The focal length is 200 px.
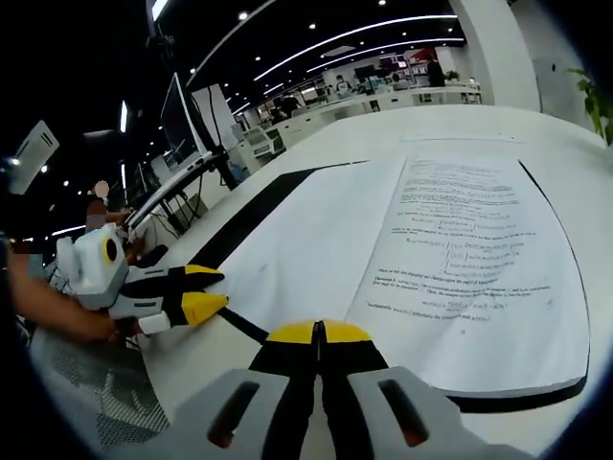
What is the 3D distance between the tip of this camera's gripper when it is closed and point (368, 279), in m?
0.047

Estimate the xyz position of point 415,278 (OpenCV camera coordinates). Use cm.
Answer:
(6.7, 2.9, 12.1)

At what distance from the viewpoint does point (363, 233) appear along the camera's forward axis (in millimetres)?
179

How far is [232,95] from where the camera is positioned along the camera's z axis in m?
4.431

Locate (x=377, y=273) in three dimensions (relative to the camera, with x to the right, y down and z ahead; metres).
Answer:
(0.045, 0.027, 0.138)

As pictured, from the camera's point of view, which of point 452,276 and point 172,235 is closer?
point 452,276

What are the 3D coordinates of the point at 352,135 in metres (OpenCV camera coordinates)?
(0.114, -0.298, 0.546)

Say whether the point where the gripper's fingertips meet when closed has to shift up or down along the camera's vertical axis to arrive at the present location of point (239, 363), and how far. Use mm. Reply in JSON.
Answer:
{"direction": "down", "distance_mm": 39}

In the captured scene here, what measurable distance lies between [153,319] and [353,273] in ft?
0.595

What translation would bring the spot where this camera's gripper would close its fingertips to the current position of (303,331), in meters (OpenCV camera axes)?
(-0.010, -0.016, -0.036)

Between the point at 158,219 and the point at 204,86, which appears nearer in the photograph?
the point at 158,219

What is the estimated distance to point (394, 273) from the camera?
132 millimetres

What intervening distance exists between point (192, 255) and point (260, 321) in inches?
9.55

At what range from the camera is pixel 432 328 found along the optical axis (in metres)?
0.089

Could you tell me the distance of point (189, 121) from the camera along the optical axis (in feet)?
1.146

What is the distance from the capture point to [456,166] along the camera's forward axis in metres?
0.203

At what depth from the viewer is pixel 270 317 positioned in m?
0.147

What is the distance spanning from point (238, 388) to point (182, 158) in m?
0.699

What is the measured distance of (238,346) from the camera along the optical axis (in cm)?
14.1

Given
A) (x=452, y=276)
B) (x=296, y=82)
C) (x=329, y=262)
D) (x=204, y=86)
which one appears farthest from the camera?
(x=296, y=82)

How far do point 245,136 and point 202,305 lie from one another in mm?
3490

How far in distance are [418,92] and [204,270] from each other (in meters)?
2.538

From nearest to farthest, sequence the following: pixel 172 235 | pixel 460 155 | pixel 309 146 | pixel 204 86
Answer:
1. pixel 460 155
2. pixel 309 146
3. pixel 172 235
4. pixel 204 86

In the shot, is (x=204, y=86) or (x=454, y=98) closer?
(x=454, y=98)

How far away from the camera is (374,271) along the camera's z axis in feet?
0.461

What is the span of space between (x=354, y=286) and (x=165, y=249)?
1670 millimetres

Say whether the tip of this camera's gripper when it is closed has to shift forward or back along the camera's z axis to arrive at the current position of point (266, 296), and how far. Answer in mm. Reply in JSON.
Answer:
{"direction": "forward", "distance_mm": 41}
